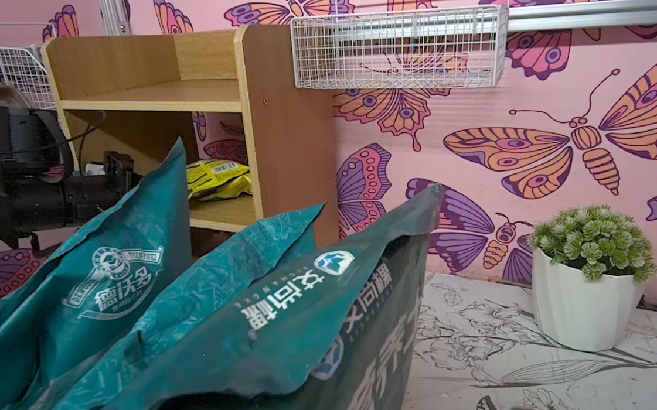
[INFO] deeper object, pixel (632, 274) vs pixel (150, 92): Pixel (150, 92)
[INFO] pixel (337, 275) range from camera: 159 millimetres
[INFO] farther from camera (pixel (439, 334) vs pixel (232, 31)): Pixel (232, 31)
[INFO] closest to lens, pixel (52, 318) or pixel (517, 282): Pixel (52, 318)
